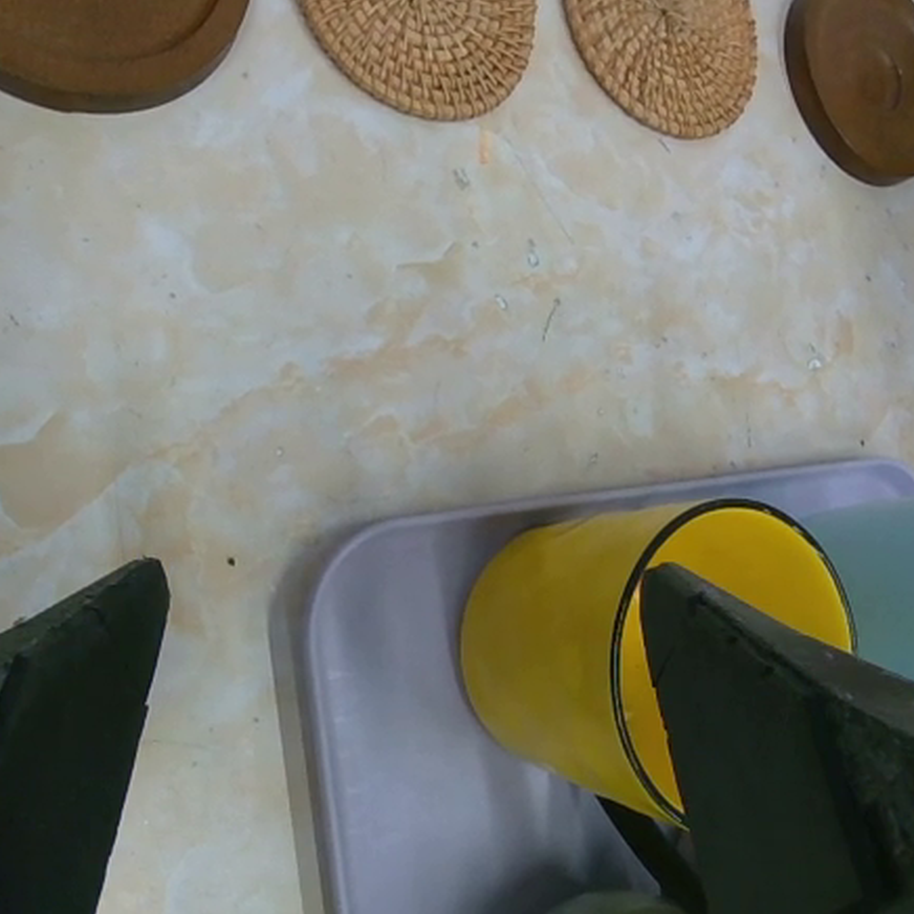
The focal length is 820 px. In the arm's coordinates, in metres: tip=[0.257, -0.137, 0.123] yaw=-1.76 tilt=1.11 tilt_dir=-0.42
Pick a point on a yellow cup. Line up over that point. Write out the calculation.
Yellow cup: pixel (552, 640)
Where the gripper would land: (257, 605)
Gap right in the image ≈ 0.066 m
Gap up in the image ≈ -0.010 m
Image right, in the arm's axes = (cos(yaw), sin(yaw)) = (cos(-1.76), sin(-1.76)) = (-0.188, -0.982)
Image up, in the arm's axes = (-sin(yaw), cos(yaw)) = (0.982, -0.188)
Move = gap right × image right + gap up × image up = 0.066 × (-0.188, -0.982) + (-0.010) × (0.982, -0.188) = (-0.022, -0.063) m
Goal = tip + move = (0.257, -0.137) + (-0.022, -0.063) = (0.235, -0.200) m
Length of the move = √((-0.022)² + (-0.063)²) = 0.067 m
Lined up before the move (within 0.02 m)? 0.067 ≥ 0.02, so no
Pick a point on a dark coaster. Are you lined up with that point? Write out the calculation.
Dark coaster: pixel (68, 42)
Where the gripper would land: (257, 605)
Gap right in the image ≈ -0.066 m
Gap up in the image ≈ 0.158 m
Image right, in the arm's axes = (cos(yaw), sin(yaw)) = (cos(-1.76), sin(-1.76)) = (-0.188, -0.982)
Image up, in the arm's axes = (-sin(yaw), cos(yaw)) = (0.982, -0.188)
Move = gap right × image right + gap up × image up = -0.066 × (-0.188, -0.982) + 0.158 × (0.982, -0.188) = (0.168, 0.035) m
Goal = tip + move = (0.257, -0.137) + (0.168, 0.035) = (0.425, -0.102) m
Length of the move = √(0.168² + 0.035²) = 0.172 m
Lined up (within 0.02 m)? 0.172 ≥ 0.02, so no
